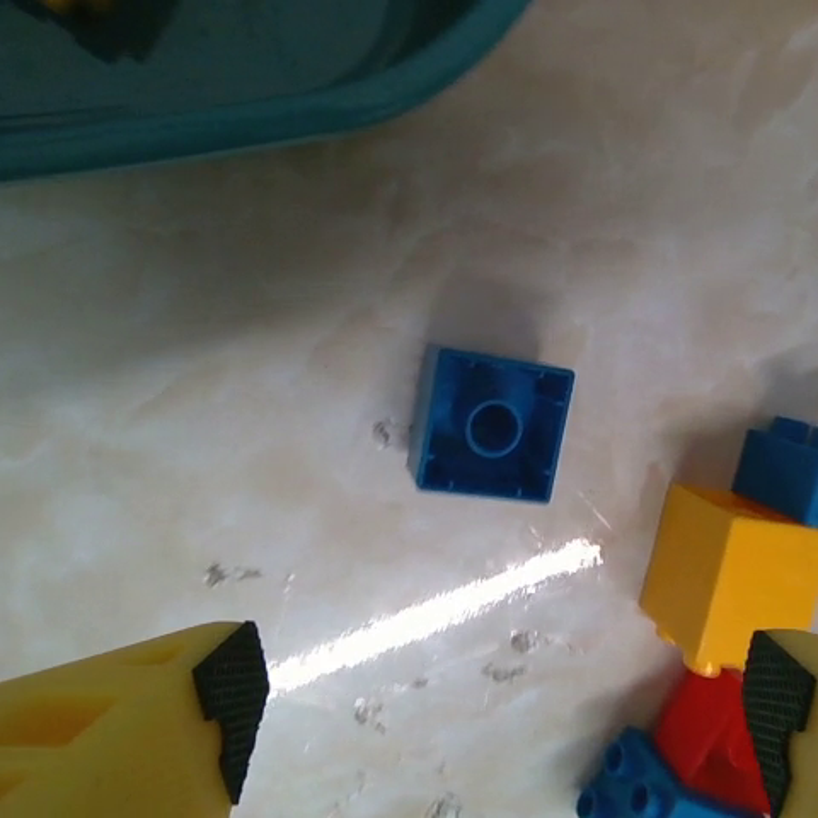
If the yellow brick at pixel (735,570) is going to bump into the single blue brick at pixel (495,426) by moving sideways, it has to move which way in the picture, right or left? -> left
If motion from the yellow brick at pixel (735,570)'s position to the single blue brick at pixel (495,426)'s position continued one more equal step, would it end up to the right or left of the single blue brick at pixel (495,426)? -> left
